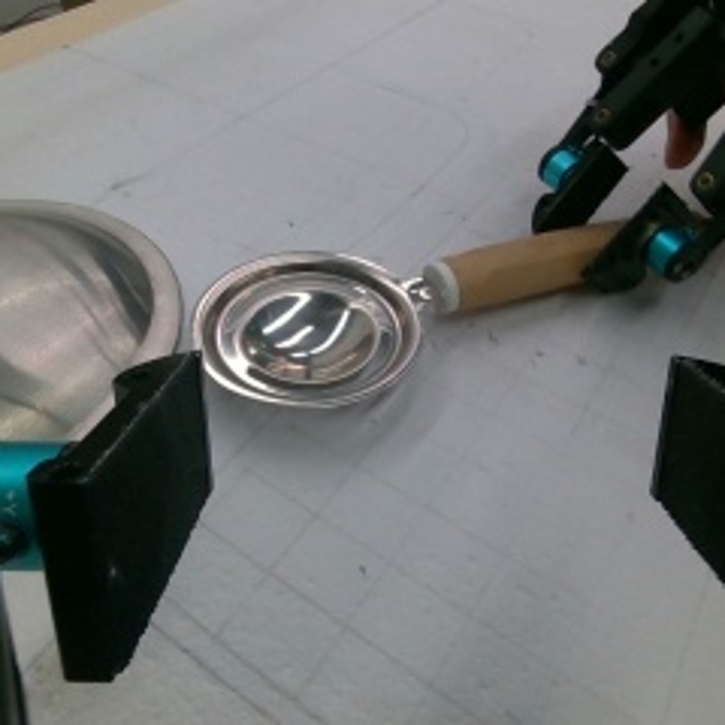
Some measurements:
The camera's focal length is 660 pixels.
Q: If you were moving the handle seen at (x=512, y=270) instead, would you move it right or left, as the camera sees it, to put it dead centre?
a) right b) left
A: b
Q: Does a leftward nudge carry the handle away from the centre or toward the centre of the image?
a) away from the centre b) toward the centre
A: b
